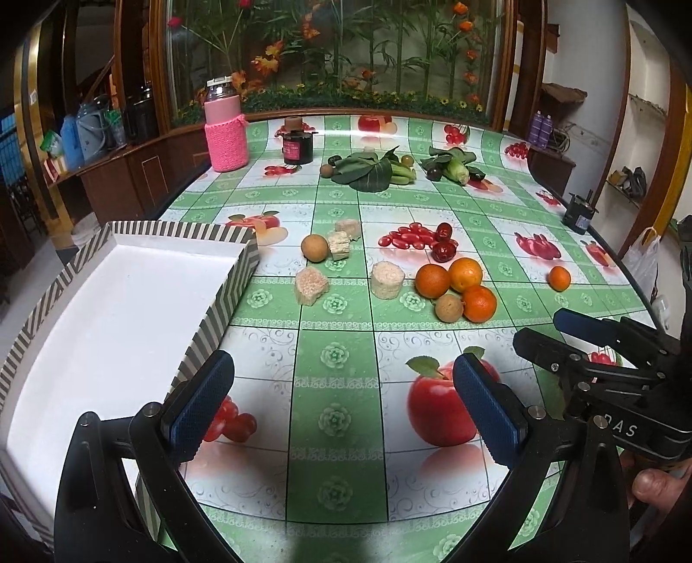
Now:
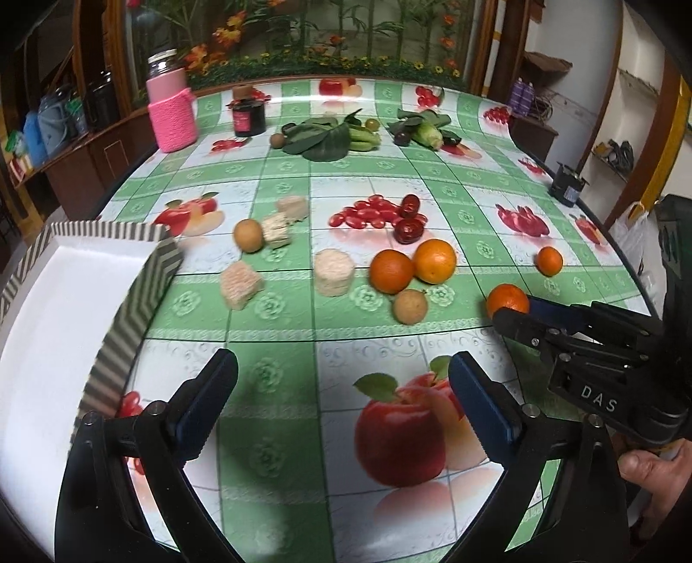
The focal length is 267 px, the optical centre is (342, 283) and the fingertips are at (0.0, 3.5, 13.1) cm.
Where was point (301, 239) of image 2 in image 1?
[357, 254]
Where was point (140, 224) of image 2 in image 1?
[224, 226]
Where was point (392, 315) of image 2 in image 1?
[433, 315]
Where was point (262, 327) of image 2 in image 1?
[330, 319]
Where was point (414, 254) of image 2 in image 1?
[449, 269]
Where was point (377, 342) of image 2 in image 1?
[422, 334]
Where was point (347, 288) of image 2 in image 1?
[398, 293]
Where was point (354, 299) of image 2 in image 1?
[403, 302]
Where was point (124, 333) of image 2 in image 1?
[214, 319]
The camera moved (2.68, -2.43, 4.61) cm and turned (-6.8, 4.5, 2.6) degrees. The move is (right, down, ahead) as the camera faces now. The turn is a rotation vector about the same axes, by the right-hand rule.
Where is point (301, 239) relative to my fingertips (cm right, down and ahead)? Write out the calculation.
In image 1: (357, 254)
Lens distortion: small
Without the rotation = (357, 254) rotated by (6.8, -4.5, -2.6) degrees = (334, 221)
Disparity in x = 334 - 301 = 33 px
Pixels from centre = 334 - 342 = -8 px
Depth = (focal length * move right - pixels from centre * move ahead) / disparity = (267 * 2.68 - (-8) * 4.61) / 33 = (715.56 - (-36.88)) / 33 = 752.44 / 33 = 22.8 cm
Right of the camera = (x - centre x) * depth / focal length = (301 - 342) * 22.8 / 267 = -3.5 cm
Down from the camera = (y - centre y) * depth / focal length = (239 - 283) * 22.8 / 267 = -3.8 cm
Offset = (right, down, depth) - fingertips = (-3.5, -3.8, 22.8) - (0.0, 3.5, 13.1) = (-3.5, -7.3, 9.7) cm
If I closed now, would that point be between the fingertips? no
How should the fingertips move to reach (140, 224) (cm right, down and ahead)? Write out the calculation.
In image 1: (224, 226)
Lens distortion: too large to triangulate
Estimated depth ≈ 16.9 cm
Right of the camera ≈ -16.6 cm
Down from the camera ≈ -4.8 cm
Offset = (right, down, depth) - fingertips = (-16.6, -4.8, 16.9) - (0.0, 3.5, 13.1) = (-16.6, -8.3, 3.8) cm
If I closed now, would that point be between the fingertips? no
